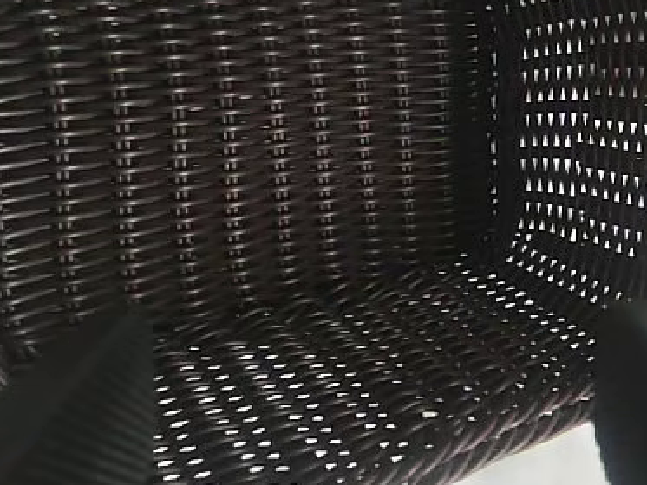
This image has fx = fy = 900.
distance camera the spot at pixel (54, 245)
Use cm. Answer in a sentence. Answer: From the lens, the spot at pixel (54, 245) is about 31.4 cm away.
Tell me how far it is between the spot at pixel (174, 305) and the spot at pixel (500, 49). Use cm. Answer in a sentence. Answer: Measured point to point, the spot at pixel (174, 305) and the spot at pixel (500, 49) are 17.8 cm apart.
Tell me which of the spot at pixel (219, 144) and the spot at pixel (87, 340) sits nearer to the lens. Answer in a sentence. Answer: When the spot at pixel (219, 144) and the spot at pixel (87, 340) are compared by distance to the camera, the closer is the spot at pixel (87, 340).
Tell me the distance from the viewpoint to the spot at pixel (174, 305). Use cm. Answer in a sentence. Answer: Seen from the camera, the spot at pixel (174, 305) lies at a depth of 34.0 cm.
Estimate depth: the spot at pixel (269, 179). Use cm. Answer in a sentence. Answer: The spot at pixel (269, 179) lies at roughly 35.0 cm from the camera.
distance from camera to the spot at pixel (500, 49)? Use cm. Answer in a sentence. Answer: The spot at pixel (500, 49) sits 38.8 cm from the camera.
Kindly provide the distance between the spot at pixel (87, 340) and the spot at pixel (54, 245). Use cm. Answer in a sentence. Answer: The straight-line distance between the spot at pixel (87, 340) and the spot at pixel (54, 245) is 21.9 cm.
